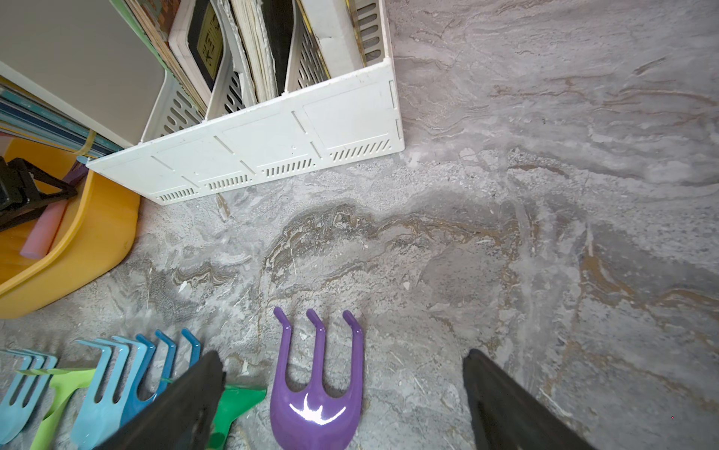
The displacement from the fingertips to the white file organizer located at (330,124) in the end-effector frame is 0.6 inches to the left, 2.4 inches up and 6.8 inches forward.
